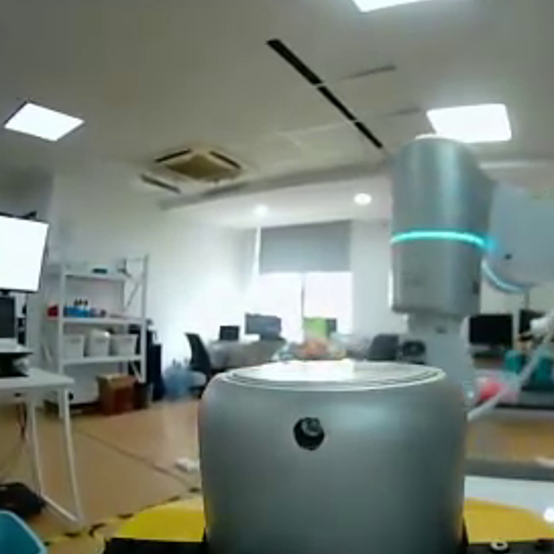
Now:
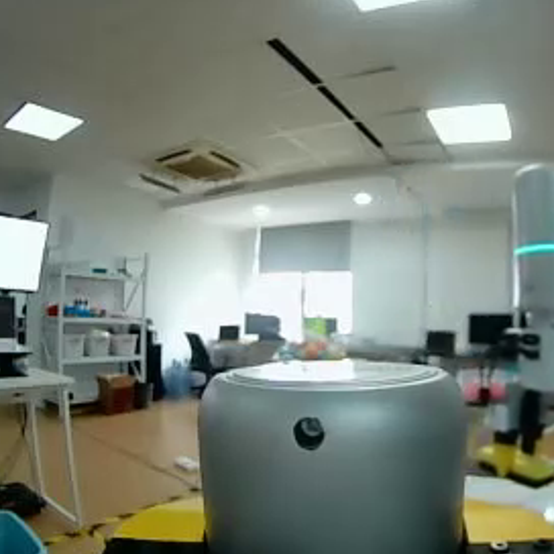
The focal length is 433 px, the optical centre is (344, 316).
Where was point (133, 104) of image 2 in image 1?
[133, 105]
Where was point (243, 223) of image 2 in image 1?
[243, 223]
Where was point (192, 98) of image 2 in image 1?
[192, 99]
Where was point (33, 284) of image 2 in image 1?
[33, 284]
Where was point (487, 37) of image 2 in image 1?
[487, 38]
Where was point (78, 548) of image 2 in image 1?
[78, 549]
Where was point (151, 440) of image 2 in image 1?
[151, 441]
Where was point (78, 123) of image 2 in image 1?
[78, 123]
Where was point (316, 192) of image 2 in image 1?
[316, 192]
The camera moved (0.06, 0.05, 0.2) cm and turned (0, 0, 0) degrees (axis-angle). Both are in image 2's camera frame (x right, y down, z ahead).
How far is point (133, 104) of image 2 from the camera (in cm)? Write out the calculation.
Same point in image 1: (133, 105)
Lens distortion: too large to triangulate
Estimated depth ≈ 270.6 cm
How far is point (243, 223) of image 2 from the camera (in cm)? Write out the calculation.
Same point in image 1: (243, 223)
Lens distortion: small
Without the rotation = (243, 223) rotated by (0, 0, 0) degrees = (243, 223)
Disparity in x = 243 - 243 = 0 px, too small to triangulate
Estimated depth ≈ 570.4 cm
